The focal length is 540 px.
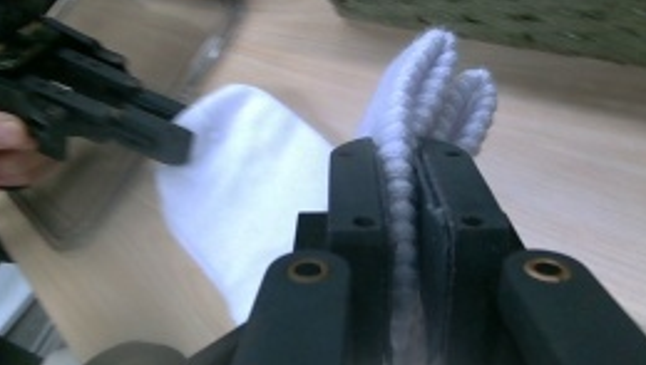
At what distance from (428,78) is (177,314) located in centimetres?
19.8

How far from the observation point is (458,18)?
0.227 meters

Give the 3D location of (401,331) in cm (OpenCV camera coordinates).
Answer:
(1.3, 2.5, 9.1)

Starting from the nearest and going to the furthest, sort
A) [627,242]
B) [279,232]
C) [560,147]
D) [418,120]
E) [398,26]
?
[418,120] → [627,242] → [560,147] → [279,232] → [398,26]

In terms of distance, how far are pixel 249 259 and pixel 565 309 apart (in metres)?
0.193

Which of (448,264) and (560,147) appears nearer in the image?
(448,264)

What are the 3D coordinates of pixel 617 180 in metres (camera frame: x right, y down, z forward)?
(0.099, -0.001, 0.176)

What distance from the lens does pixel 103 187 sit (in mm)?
348

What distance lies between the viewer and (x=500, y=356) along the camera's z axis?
7.5 centimetres

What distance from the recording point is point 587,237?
0.572 feet

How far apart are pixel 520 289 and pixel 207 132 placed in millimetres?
238

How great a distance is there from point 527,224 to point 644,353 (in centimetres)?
14.0

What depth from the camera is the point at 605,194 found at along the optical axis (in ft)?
0.578

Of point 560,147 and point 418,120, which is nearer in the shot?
point 418,120

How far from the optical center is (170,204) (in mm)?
287

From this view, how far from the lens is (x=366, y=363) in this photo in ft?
0.267

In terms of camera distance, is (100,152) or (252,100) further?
(100,152)

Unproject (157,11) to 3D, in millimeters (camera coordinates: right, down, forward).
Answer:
(-130, -136, 425)

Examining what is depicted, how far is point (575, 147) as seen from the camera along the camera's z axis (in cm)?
18.9

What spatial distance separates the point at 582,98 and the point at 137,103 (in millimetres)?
226

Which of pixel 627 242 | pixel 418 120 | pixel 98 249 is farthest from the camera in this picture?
pixel 98 249

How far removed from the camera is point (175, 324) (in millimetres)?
263

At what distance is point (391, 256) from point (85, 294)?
0.270 m
